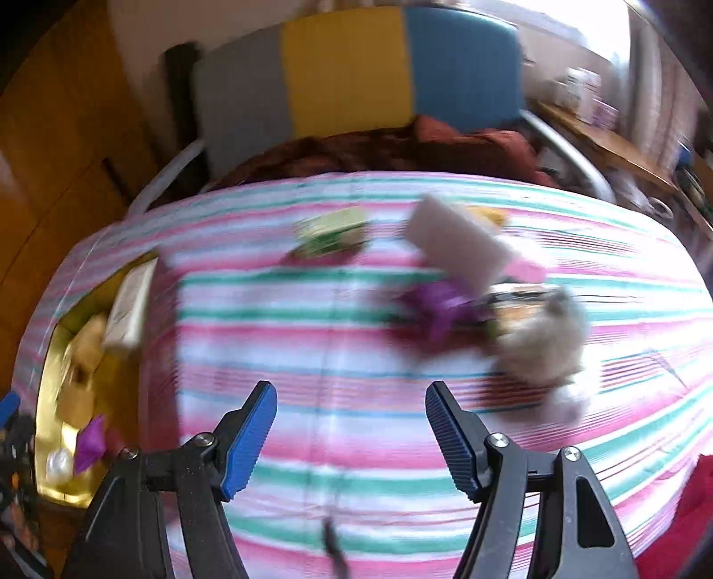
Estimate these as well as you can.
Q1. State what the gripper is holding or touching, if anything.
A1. Nothing

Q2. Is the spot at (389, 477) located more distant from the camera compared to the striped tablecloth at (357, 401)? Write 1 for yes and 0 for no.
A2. 0

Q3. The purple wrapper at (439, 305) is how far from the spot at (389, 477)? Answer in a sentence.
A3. It comes to 0.129 m.

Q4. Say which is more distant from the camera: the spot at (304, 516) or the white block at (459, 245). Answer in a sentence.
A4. That's the white block at (459, 245).

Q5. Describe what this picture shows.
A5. A black two-part gripper with blue pads reaches over a table with a colourful striped cloth, where several small items lie in front of a grey, yellow and blue chair, with an open gold-lined box to the left.

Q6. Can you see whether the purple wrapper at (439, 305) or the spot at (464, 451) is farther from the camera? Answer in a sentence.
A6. That's the purple wrapper at (439, 305).

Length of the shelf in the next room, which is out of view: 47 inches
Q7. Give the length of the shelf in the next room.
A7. The shelf in the next room is 47 inches long.

